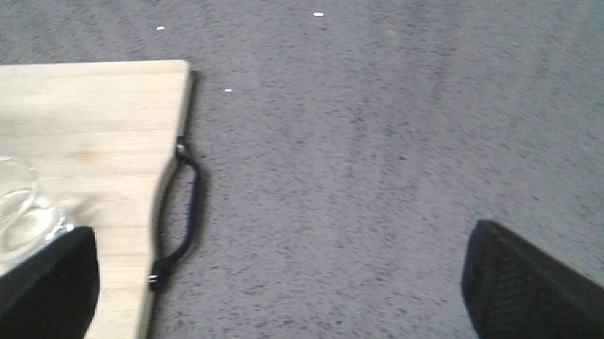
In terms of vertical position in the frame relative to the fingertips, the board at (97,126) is further up.
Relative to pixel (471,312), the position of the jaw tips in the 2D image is higher.
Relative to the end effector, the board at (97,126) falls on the left.
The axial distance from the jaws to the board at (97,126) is 10 in.
